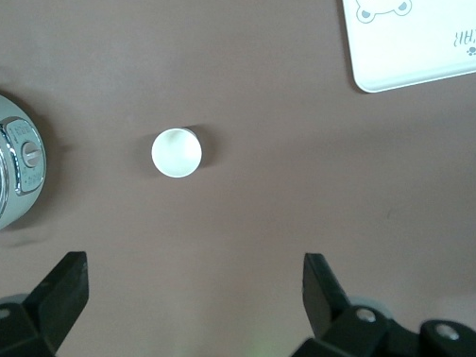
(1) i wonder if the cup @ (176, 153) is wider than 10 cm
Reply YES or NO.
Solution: NO
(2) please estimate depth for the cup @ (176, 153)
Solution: The cup @ (176, 153) has a depth from the camera of 56.1 cm.
